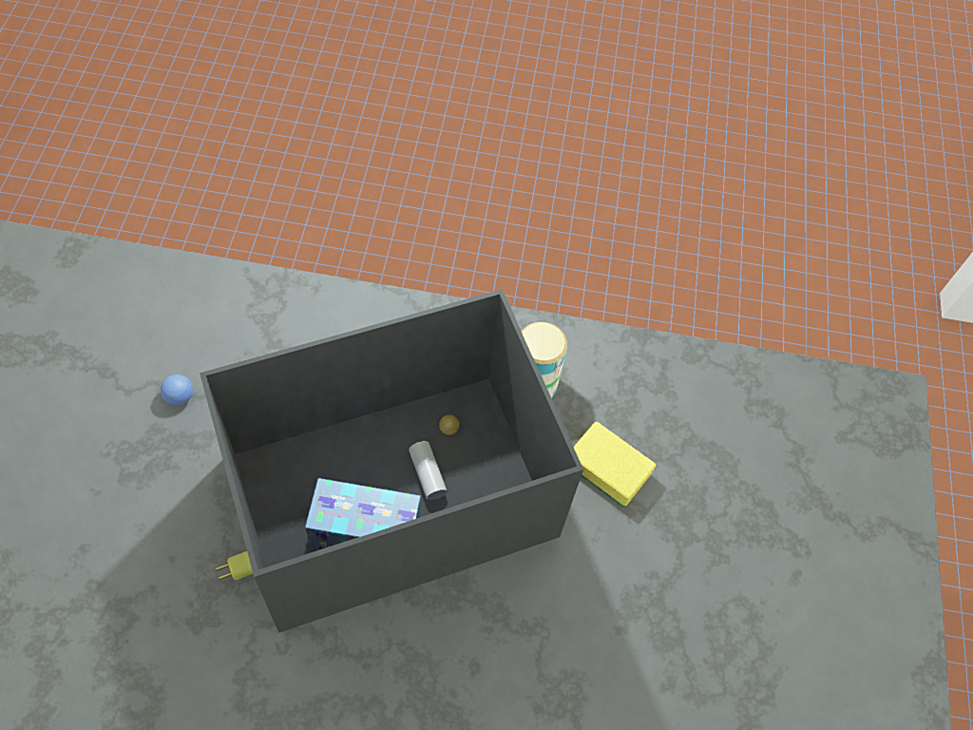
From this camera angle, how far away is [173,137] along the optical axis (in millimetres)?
2615

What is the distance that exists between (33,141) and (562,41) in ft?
4.791

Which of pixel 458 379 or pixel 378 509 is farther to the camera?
pixel 458 379

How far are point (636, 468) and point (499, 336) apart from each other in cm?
25.7

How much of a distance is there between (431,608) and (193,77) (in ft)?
6.416

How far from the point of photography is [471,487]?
1356mm

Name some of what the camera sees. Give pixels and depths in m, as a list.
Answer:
- ball (448, 424): 1.371 m
- plug (238, 566): 1.264 m

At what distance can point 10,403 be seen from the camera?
4.526 feet

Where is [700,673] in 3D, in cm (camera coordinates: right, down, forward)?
(26.8, 38.5, 125.2)

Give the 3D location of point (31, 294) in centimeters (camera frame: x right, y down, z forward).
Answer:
(-66.6, -10.4, 146.9)

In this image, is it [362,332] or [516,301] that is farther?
[516,301]

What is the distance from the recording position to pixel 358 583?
1194 mm

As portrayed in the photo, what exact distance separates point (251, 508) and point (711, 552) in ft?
2.007

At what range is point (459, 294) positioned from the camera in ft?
7.950

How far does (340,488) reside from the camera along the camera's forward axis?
1.264 metres

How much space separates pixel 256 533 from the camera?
4.227 ft

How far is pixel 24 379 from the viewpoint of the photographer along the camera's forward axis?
1399 millimetres

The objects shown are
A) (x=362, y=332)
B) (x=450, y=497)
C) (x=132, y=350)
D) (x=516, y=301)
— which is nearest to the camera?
(x=362, y=332)
